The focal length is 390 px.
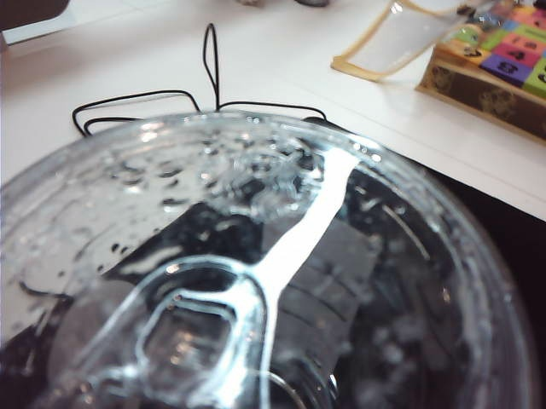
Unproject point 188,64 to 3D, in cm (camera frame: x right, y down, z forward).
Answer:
(-11.1, -17.1, 46.9)

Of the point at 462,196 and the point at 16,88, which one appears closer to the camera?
the point at 462,196

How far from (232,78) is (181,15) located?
0.187 metres

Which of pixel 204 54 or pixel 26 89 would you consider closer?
pixel 26 89

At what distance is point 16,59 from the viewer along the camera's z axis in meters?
0.433

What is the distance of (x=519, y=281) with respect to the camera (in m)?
0.288

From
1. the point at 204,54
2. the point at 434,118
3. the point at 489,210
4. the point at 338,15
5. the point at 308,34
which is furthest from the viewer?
the point at 338,15

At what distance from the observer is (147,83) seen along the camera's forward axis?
0.429m

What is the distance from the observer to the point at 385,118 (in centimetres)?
43.6

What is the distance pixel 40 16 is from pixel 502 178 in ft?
1.757

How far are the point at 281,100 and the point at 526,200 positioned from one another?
0.265 m

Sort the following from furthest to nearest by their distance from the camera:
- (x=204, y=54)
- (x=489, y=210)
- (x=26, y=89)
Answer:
1. (x=204, y=54)
2. (x=26, y=89)
3. (x=489, y=210)

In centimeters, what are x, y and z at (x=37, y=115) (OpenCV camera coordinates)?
(-22.9, -8.5, 36.7)

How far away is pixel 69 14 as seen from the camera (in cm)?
52.5

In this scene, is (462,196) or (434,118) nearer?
(462,196)

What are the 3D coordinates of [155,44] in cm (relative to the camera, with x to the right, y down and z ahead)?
(-15.8, -20.4, 49.3)

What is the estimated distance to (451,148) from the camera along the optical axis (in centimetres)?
40.7

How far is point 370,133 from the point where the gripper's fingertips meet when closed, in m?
0.352

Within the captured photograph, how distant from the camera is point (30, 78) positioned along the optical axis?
0.409m

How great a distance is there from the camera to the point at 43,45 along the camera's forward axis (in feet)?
1.511

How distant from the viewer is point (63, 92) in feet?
1.307

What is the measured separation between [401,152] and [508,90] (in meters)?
0.150

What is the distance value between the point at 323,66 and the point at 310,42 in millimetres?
71

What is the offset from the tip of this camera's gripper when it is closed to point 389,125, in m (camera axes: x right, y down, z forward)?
(0.129, -0.126, 0.331)

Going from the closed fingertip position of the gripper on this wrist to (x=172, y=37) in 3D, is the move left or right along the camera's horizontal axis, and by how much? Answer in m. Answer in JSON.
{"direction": "left", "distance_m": 0.133}

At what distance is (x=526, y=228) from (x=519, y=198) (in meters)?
0.043
